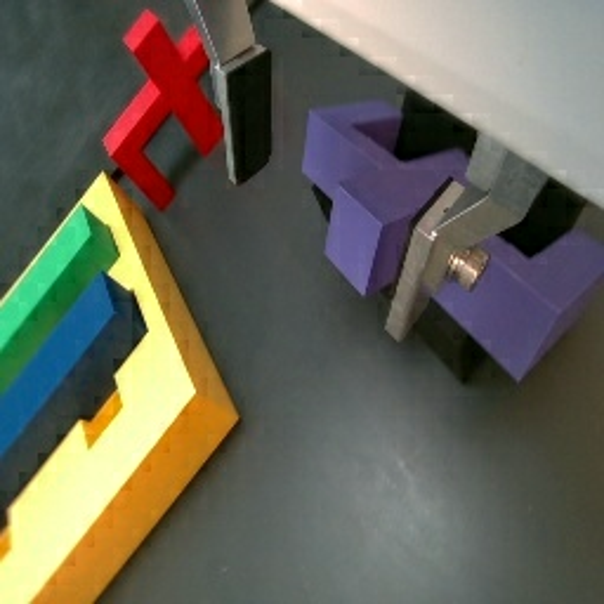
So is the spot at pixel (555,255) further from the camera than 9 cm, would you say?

Yep.

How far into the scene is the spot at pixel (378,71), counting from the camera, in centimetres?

32.0 cm.

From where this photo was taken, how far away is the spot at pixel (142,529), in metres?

0.254 m.

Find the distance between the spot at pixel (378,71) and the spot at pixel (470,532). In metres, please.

0.274 m.

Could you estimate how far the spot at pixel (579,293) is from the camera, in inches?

5.9 in.

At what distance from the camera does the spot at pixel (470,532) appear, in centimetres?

18.6 cm.

